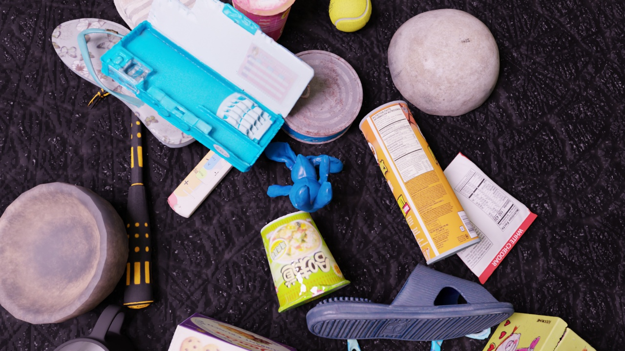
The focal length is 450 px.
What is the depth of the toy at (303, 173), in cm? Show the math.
Opposite edges: (265, 148), (340, 171)
Actual size parallel to the image plane ≈ 10.3 cm
Apparent size = √((340 - 265)² + (171 - 148)²) = 78 px
Depth = focal length × actual size / apparent size = 450 × 10.3 / 78 = 59.4 cm
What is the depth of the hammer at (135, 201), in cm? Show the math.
Opposite edges: (108, 93), (145, 307)
Actual size parallel to the image plane ≈ 29.4 cm
Apparent size = √((145 - 108)² + (307 - 93)²) = 217 px
Depth = focal length × actual size / apparent size = 450 × 29.4 / 217 = 61.0 cm
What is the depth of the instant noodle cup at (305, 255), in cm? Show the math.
Opposite edges: (279, 217), (314, 299)
Actual size parallel to the image plane ≈ 11.7 cm
Apparent size = √((314 - 279)² + (299 - 217)²) = 89 px
Depth = focal length × actual size / apparent size = 450 × 11.7 / 89 = 59.2 cm
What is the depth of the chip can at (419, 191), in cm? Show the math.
Opposite edges: (379, 106), (453, 254)
Actual size parallel to the image plane ≈ 22.7 cm
Apparent size = √((453 - 379)² + (254 - 106)²) = 165 px
Depth = focal length × actual size / apparent size = 450 × 22.7 / 165 = 61.9 cm
